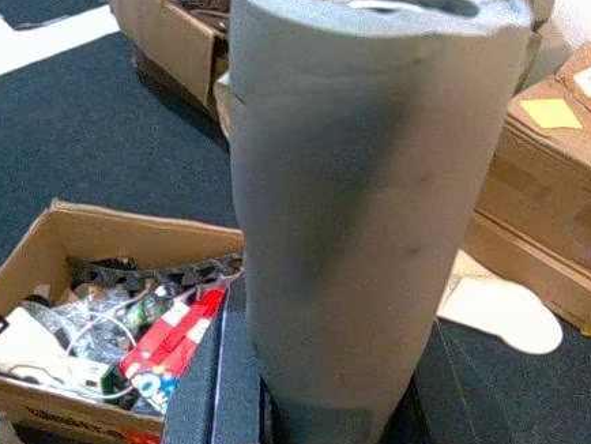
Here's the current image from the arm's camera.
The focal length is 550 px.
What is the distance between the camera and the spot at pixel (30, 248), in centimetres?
86 centimetres
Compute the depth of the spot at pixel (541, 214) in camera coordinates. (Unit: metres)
0.94 metres
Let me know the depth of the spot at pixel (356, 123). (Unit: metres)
0.06 metres
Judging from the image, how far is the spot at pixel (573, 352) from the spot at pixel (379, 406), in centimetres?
101 centimetres
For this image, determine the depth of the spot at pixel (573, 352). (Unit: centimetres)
95 centimetres
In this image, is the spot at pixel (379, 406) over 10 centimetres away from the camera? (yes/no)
no
